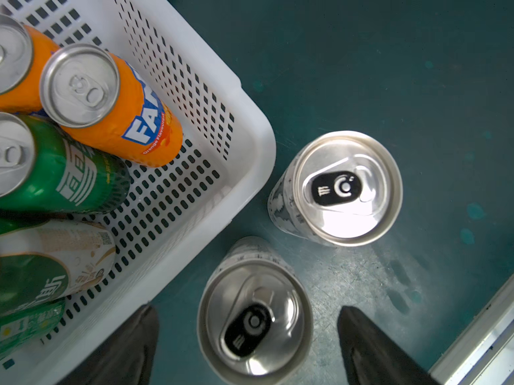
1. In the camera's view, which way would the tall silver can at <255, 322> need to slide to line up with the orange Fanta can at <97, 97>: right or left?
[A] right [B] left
B
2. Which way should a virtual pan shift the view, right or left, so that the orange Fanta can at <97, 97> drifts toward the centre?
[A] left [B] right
A
